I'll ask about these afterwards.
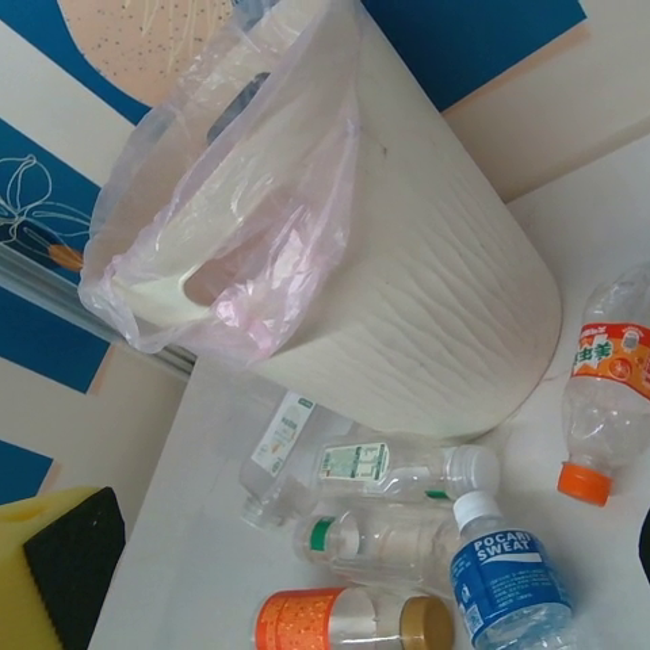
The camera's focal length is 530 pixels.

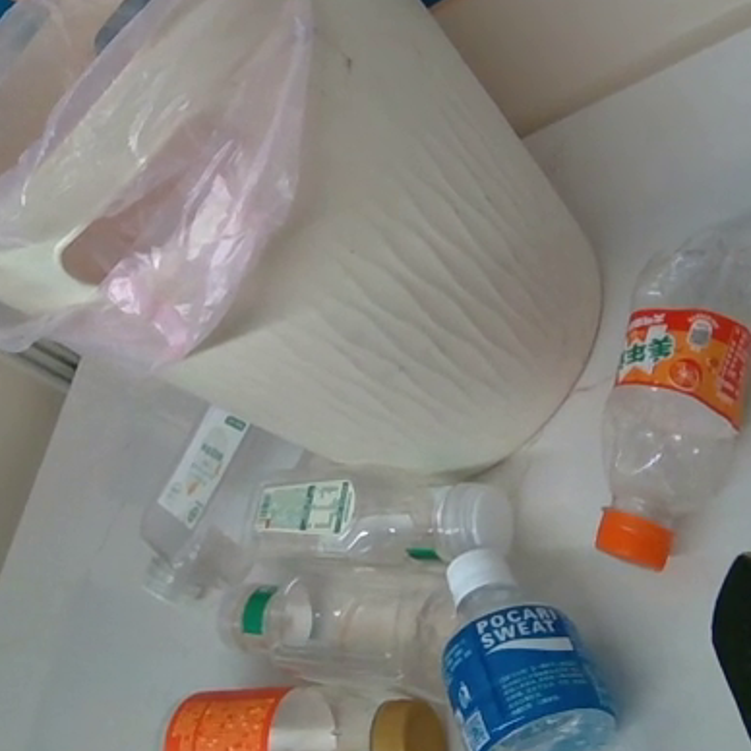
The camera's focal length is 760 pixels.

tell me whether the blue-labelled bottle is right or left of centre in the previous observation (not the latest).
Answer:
right
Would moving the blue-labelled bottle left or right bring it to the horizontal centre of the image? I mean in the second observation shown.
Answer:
left
